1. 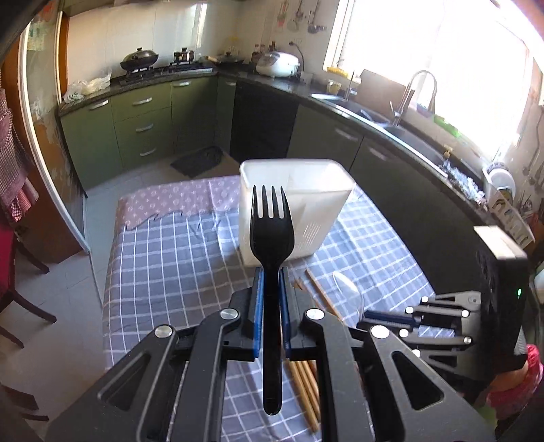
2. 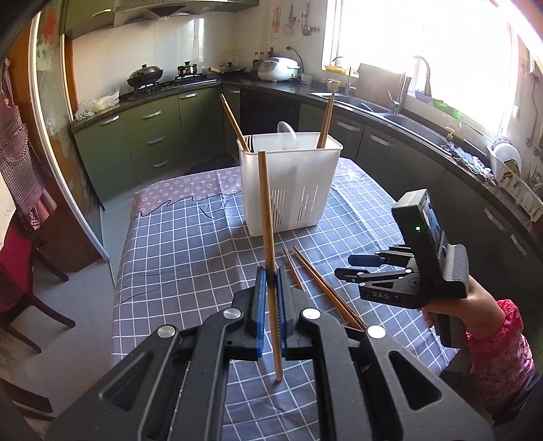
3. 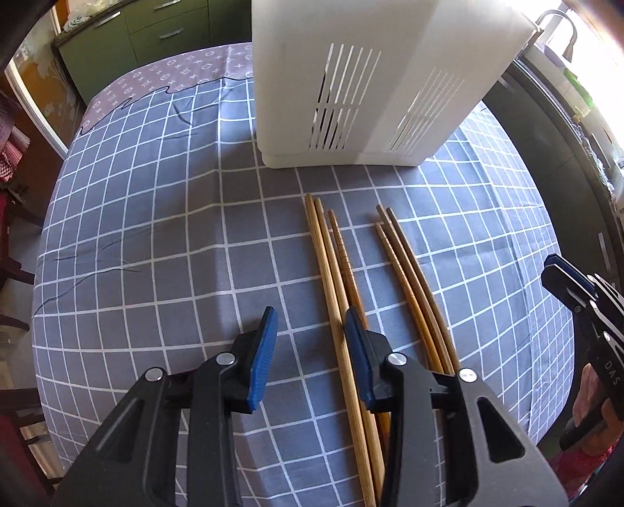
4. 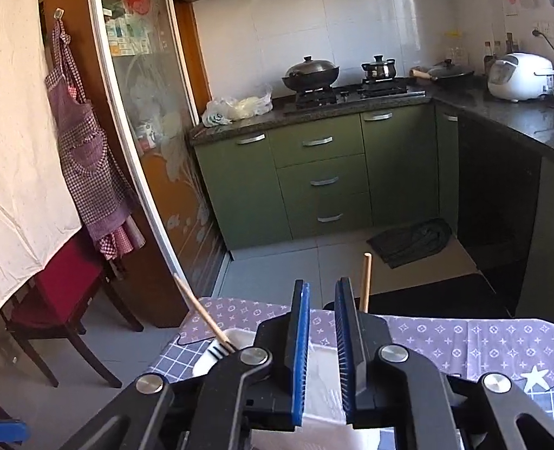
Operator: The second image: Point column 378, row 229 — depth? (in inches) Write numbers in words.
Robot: fifteen inches
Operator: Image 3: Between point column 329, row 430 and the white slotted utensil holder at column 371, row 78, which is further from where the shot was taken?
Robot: point column 329, row 430
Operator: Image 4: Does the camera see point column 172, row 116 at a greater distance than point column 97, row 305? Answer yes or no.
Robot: no
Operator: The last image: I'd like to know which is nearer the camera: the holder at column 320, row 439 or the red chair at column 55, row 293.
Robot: the holder
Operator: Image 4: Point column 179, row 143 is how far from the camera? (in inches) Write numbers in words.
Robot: sixty-three inches
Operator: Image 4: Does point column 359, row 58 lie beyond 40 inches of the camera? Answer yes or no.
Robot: yes
